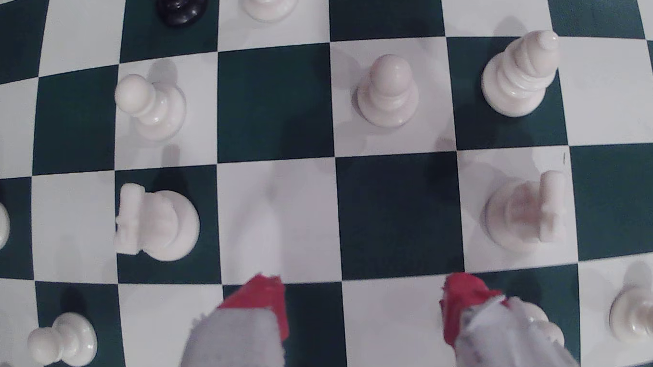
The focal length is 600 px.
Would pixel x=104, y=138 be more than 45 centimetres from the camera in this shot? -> no
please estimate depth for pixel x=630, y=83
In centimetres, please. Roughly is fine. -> about 18 centimetres
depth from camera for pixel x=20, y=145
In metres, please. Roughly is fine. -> about 0.19 metres
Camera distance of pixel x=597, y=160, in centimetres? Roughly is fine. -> about 18 centimetres
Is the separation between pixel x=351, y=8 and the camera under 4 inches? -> no
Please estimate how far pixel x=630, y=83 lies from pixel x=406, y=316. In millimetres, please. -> about 109 millimetres
